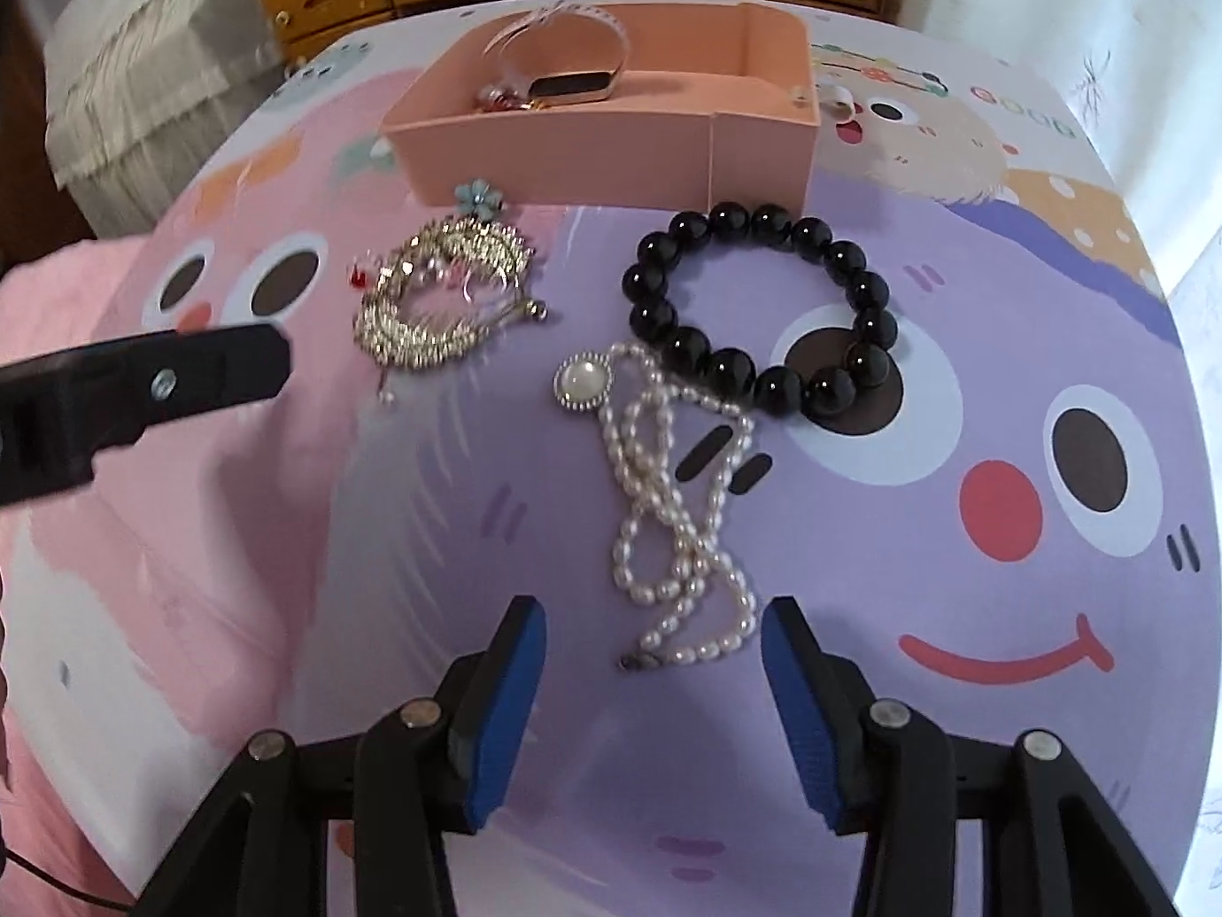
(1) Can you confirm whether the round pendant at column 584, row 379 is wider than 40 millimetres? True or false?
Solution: false
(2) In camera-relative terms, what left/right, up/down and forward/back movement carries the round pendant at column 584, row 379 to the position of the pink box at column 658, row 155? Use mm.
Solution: 23 millimetres right, 86 millimetres up and 8 millimetres forward
